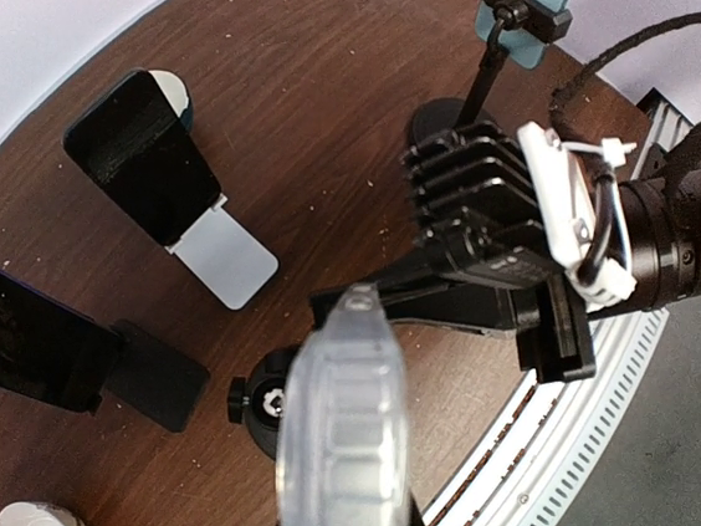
[request] Estimate the camera's range to the surface at (366, 373). Tell me briefly.
[reply] 6.2cm.
[request] Estimate the camera's range to the surface at (461, 55). Tell me briefly.
[reply] 48.7cm.
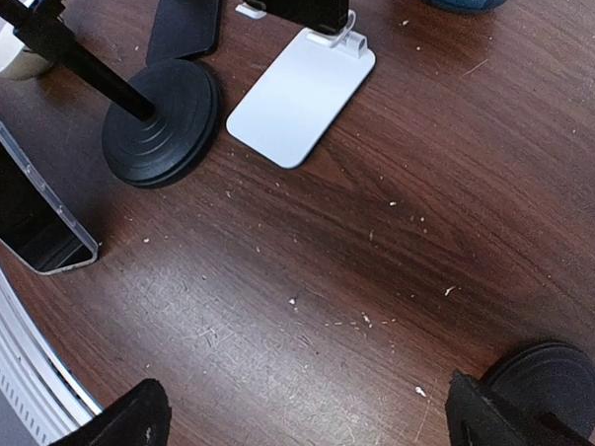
[request] Estimate the camera's range to the surface at (280, 121). Tell me briefly.
[reply] 22.6cm.
[request] Estimate the camera's range to the surface at (128, 57). Tell me briefly.
[reply] 27.7cm.
